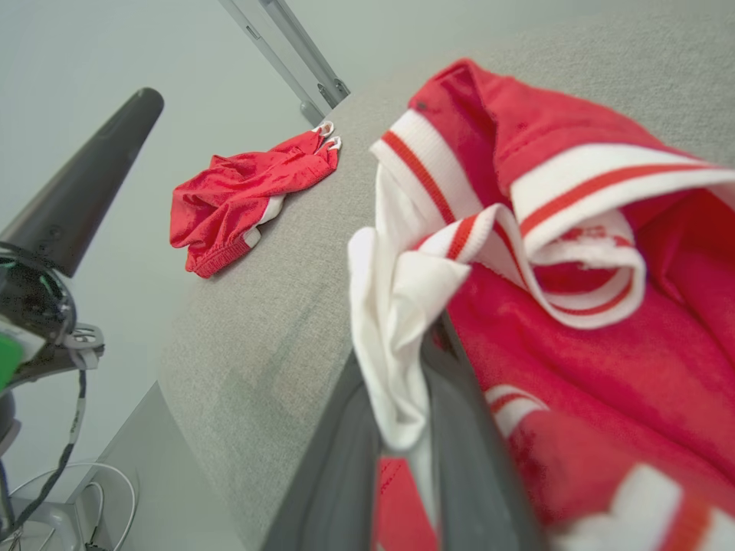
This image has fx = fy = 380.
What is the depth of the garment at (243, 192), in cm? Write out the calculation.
Real size ≈ 23.2 cm
Opposite edges: (178, 247), (328, 122)
Size in pixels = sqrt((328 - 178)^2 + (247 - 122)^2) = 195 px
Depth = focal length * real size / size in pixels = 380 * 23.2 / 195 = 45.2 cm
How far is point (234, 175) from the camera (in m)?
0.44
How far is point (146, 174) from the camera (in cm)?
82.2
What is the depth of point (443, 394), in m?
0.07
